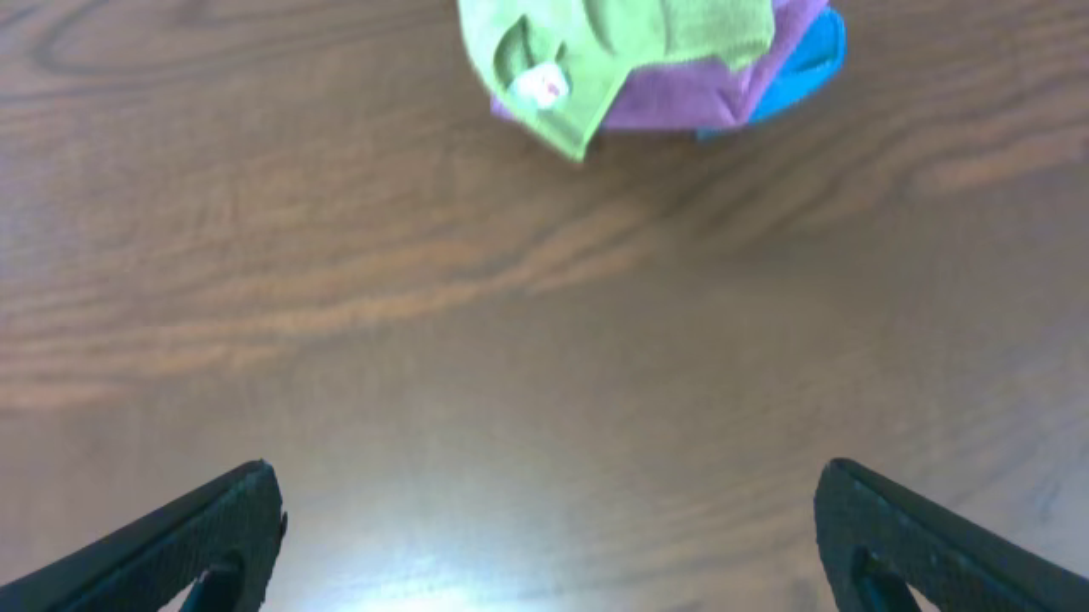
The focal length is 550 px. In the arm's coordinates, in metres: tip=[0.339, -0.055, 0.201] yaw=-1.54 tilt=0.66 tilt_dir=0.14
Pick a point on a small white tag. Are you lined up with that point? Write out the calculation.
Small white tag: at (538, 87)
Where the gripper would land if it went straight down: (573, 454)
Gap right in the image ≈ -0.015 m
Gap up in the image ≈ 0.181 m
Image right, in the arm's axes = (cos(yaw), sin(yaw)) = (cos(-1.54), sin(-1.54)) = (0.031, -1.000)
Image up, in the arm's axes = (-sin(yaw), cos(yaw)) = (1.000, 0.031)
Move = gap right × image right + gap up × image up = -0.015 × (0.031, -1.000) + 0.181 × (1.000, 0.031) = (0.181, 0.021) m
Goal = tip + move = (0.339, -0.055) + (0.181, 0.021) = (0.520, -0.034) m
Length of the move = √(0.181² + 0.021²) = 0.182 m
Lined up (within 0.02 m)? 0.182 ≥ 0.02, so no
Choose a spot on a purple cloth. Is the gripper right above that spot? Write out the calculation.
Purple cloth: at (683, 96)
Where the gripper would land if it went straight down: (573, 454)
Gap right in the image ≈ 0.061 m
Gap up in the image ≈ 0.190 m
Image right, in the arm's axes = (cos(yaw), sin(yaw)) = (cos(-1.54), sin(-1.54)) = (0.031, -1.000)
Image up, in the arm's axes = (-sin(yaw), cos(yaw)) = (1.000, 0.031)
Move = gap right × image right + gap up × image up = 0.061 × (0.031, -1.000) + 0.190 × (1.000, 0.031) = (0.192, -0.055) m
Goal = tip + move = (0.339, -0.055) + (0.192, -0.055) = (0.531, -0.110) m
Length of the move = √(0.192² + (-0.055)²) = 0.200 m
Lined up (within 0.02 m)? 0.200 ≥ 0.02, so no
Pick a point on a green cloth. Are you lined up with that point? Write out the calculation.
Green cloth: at (603, 36)
Where the gripper would land if it went straight down: (573, 454)
Gap right in the image ≈ 0.017 m
Gap up in the image ≈ 0.198 m
Image right, in the arm's axes = (cos(yaw), sin(yaw)) = (cos(-1.54), sin(-1.54)) = (0.031, -1.000)
Image up, in the arm's axes = (-sin(yaw), cos(yaw)) = (1.000, 0.031)
Move = gap right × image right + gap up × image up = 0.017 × (0.031, -1.000) + 0.198 × (1.000, 0.031) = (0.199, -0.011) m
Goal = tip + move = (0.339, -0.055) + (0.199, -0.011) = (0.538, -0.066) m
Length of the move = √(0.199² + (-0.011)²) = 0.199 m
Lined up (within 0.02 m)? 0.199 ≥ 0.02, so no
